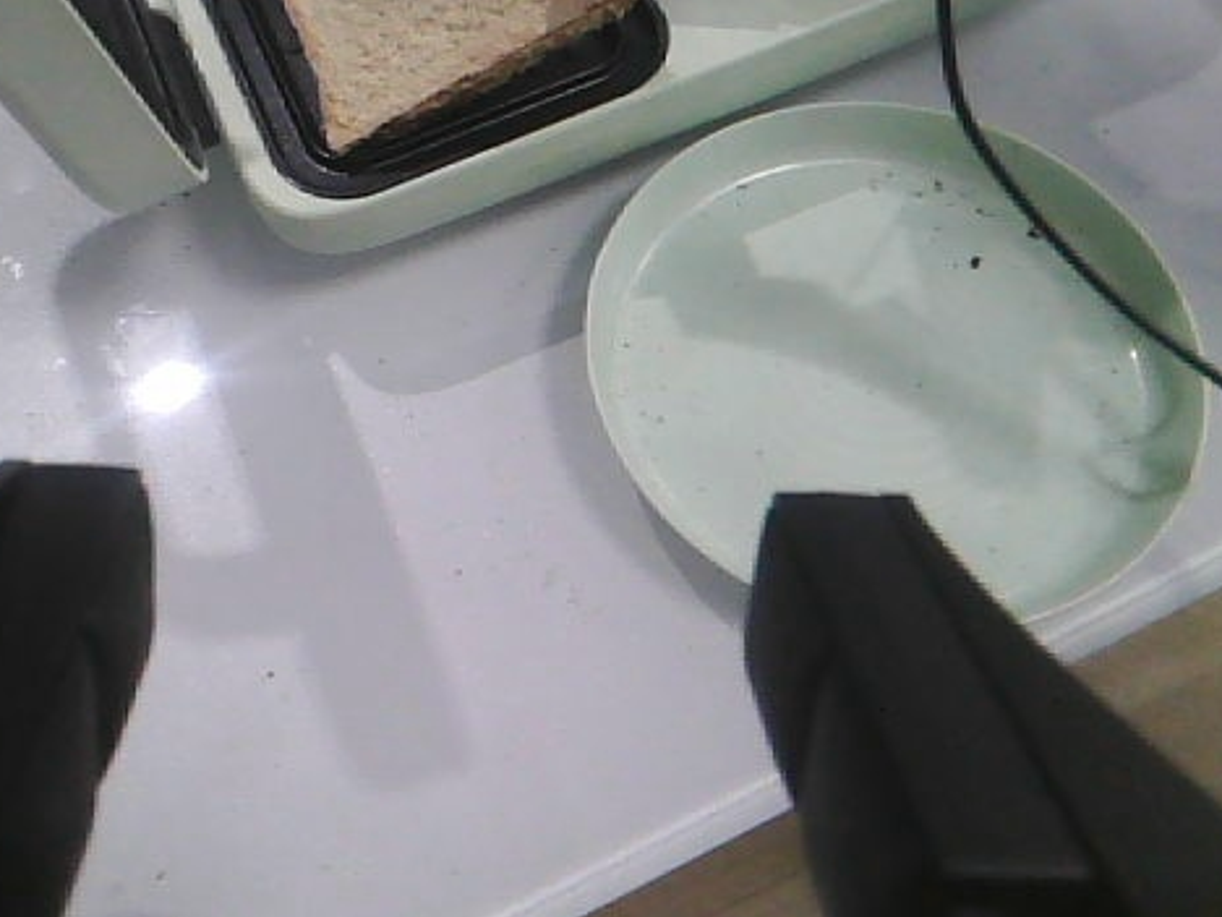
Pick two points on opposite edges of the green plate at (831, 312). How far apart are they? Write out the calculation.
Actual span ≈ 17.9 cm
Opposite edges: (666, 167), (1072, 599)
Span in the image = √((1072 - 666)² + (599 - 167)²) = 593 px
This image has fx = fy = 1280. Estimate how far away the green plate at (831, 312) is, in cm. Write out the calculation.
Distance = focal length · actual span / span in the image = 1280 · 17.9 / 593 = 38.6 cm
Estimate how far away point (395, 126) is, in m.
0.40
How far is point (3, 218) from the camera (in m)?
0.47
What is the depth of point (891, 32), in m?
0.44
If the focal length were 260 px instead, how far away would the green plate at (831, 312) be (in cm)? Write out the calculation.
Distance = focal length · actual span / span in the image = 260 · 17.9 / 593 = 7.8 cm
